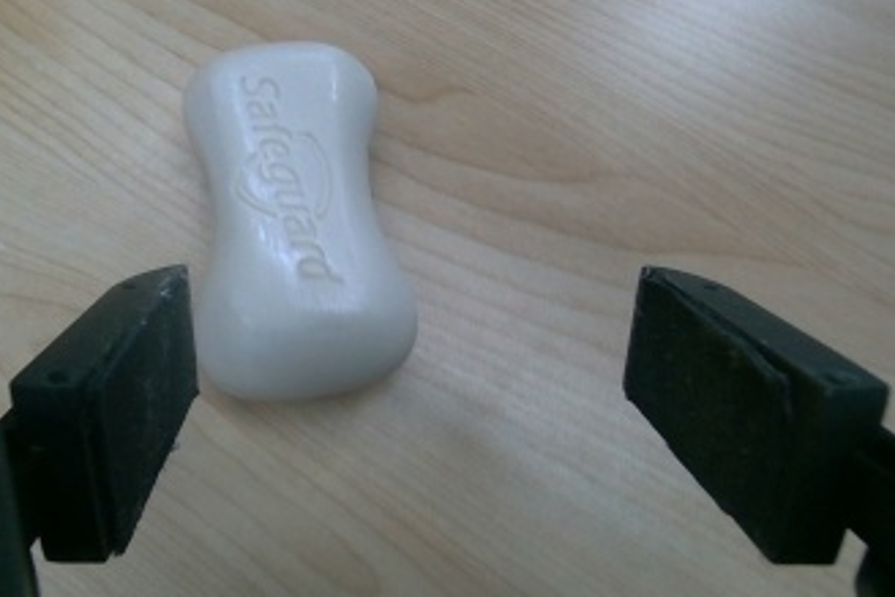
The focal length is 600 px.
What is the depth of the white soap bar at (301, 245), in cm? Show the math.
Actual size: about 8.7 cm
Edges: (292, 45), (309, 397)
Size in the image = sqrt((309 - 292)^2 + (397 - 45)^2) = 352 px
Depth = focal length * actual size / size in the image = 600 * 8.7 / 352 = 14.8 cm
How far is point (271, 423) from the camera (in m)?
0.147
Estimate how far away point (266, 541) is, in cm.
13.8
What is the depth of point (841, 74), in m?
0.189
